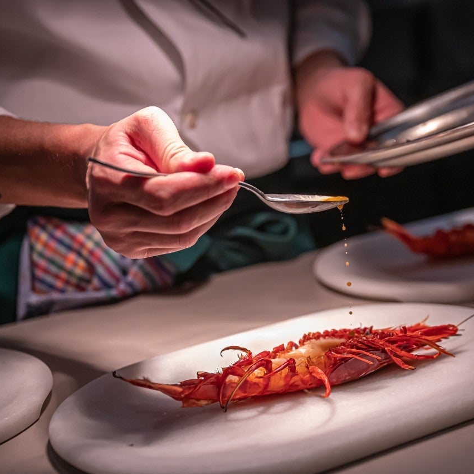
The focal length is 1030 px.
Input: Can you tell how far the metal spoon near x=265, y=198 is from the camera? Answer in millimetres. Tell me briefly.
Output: It's roughly 616 millimeters from the lens.
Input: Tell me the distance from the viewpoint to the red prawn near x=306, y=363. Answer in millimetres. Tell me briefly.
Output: About 624 millimeters.
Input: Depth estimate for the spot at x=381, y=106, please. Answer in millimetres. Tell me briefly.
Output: 905 millimeters, roughly.
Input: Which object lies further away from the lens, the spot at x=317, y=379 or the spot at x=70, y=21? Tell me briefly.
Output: the spot at x=70, y=21
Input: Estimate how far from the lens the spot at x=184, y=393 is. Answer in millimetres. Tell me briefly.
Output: It's about 601 millimeters away.
